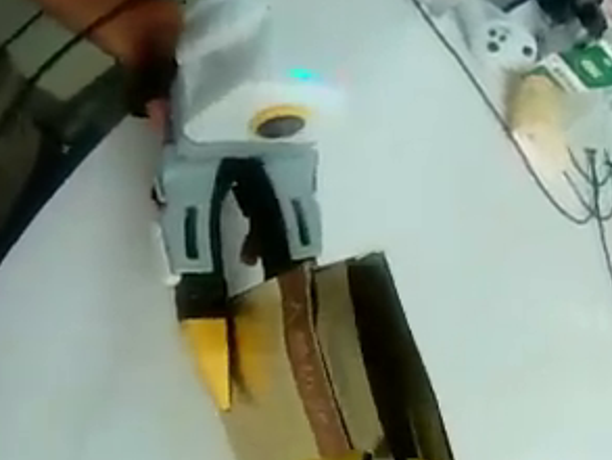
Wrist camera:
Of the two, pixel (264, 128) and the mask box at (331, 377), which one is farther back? Pixel (264, 128) is further.
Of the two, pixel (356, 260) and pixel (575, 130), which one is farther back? Pixel (575, 130) is further.
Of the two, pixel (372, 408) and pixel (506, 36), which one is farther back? Pixel (506, 36) is further.
